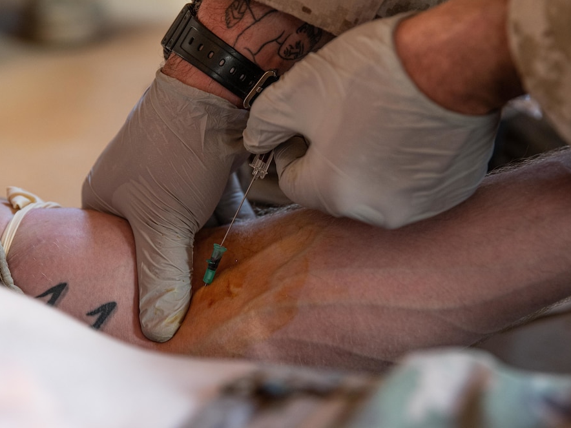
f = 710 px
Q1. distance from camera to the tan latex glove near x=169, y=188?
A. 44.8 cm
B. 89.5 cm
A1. A

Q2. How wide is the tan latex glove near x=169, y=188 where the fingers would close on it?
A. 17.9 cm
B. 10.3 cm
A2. B

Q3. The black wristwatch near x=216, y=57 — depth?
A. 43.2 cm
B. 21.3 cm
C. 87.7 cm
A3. A

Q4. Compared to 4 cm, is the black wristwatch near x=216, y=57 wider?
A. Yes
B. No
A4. B

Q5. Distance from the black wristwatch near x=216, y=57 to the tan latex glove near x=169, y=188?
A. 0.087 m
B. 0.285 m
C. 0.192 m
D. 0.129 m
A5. A

